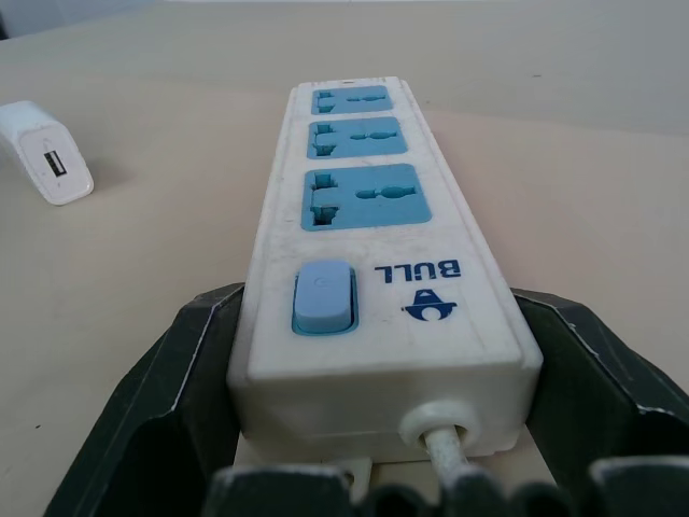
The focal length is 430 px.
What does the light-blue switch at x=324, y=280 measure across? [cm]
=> 1 cm wide.
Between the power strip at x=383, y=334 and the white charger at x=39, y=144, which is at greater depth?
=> I'd go with the white charger.
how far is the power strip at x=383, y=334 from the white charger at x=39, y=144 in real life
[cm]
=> Approximately 19 cm.
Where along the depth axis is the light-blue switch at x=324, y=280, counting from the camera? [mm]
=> Around 84 mm.
